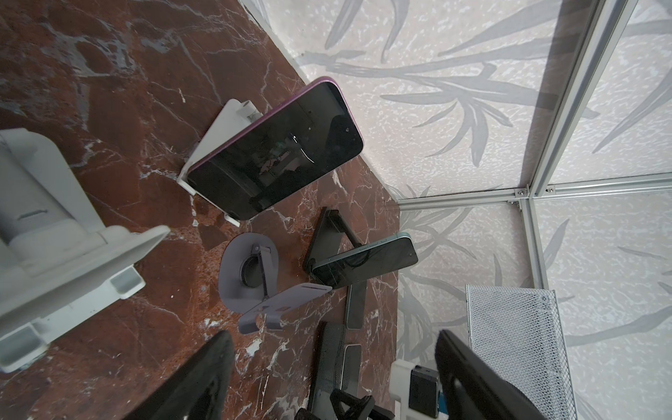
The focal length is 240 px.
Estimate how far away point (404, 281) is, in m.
0.80
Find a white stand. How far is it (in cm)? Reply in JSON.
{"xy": [239, 114], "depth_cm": 26.2}
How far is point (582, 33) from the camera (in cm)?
30.4
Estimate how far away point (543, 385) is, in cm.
54.4
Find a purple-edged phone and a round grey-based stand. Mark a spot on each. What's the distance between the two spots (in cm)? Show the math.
Purple-edged phone: pixel (304, 139), depth ~ 19.4 cm
Round grey-based stand: pixel (250, 296), depth ~ 27.0 cm
Offset across the image ~ 16.4 cm
Depth offset = 27.0 - 19.4 = 7.6 cm
Total distance = sqrt(offset across the image**2 + depth offset**2) = sqrt(16.4**2 + 7.6**2) = 18.1 cm
